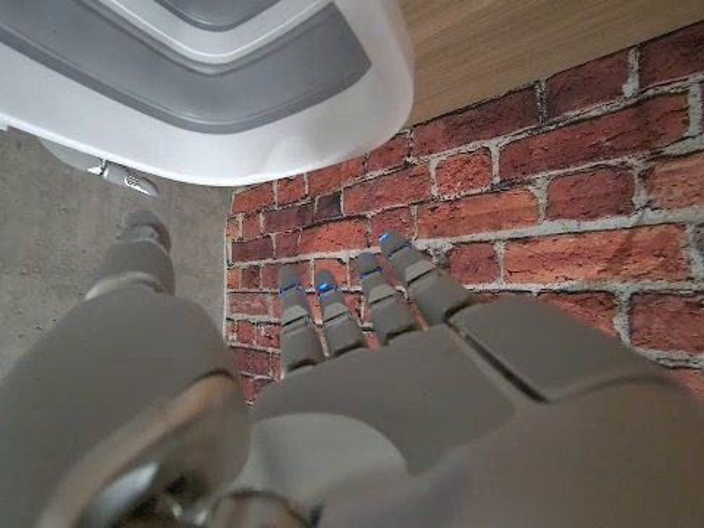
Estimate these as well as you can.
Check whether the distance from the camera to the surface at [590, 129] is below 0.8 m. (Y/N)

Y

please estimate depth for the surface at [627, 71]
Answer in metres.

0.446 m

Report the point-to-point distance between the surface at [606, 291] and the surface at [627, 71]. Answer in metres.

0.242 m

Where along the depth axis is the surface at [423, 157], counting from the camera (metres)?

0.590 m

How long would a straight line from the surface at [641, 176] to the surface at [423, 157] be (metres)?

0.275 m

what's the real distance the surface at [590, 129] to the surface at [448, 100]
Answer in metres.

0.182 m

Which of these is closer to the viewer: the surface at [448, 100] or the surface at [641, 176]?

the surface at [641, 176]

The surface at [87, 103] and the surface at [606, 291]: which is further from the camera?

the surface at [606, 291]

